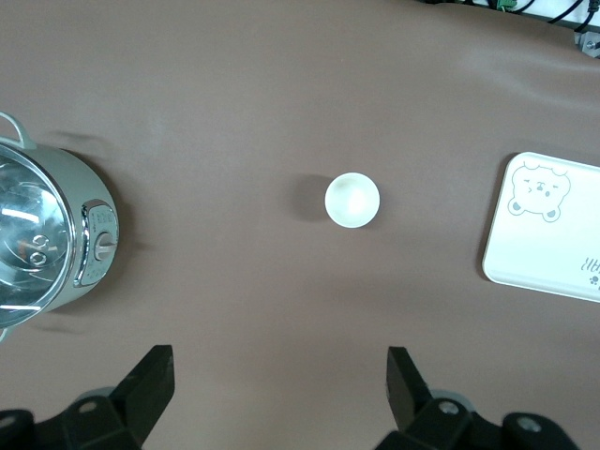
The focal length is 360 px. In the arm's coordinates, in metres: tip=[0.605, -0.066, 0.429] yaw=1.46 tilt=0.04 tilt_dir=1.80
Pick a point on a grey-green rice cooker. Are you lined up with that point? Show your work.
Grey-green rice cooker: pixel (89, 244)
Where the gripper would land: (286, 247)
Gap right in the picture ~ -0.256 m
Gap up in the picture ~ 0.024 m
Picture right, in the arm's axes = (cos(yaw), sin(yaw)) = (cos(1.46), sin(1.46)) = (0.111, 0.994)
Picture up, in the arm's axes = (-sin(yaw), cos(yaw)) = (-0.994, 0.111)
Move = gap right * picture right + gap up * picture up = -0.256 * (0.111, 0.994) + 0.024 * (-0.994, 0.111) = (-0.052, -0.252) m
Target = tip + move = (0.605, -0.066) + (-0.052, -0.252) = (0.553, -0.318) m
Distance to move = sqrt((-0.052)**2 + (-0.252)**2) = 0.257 m
Lined up (within 0.02 m)? 0.257 >= 0.02, so no
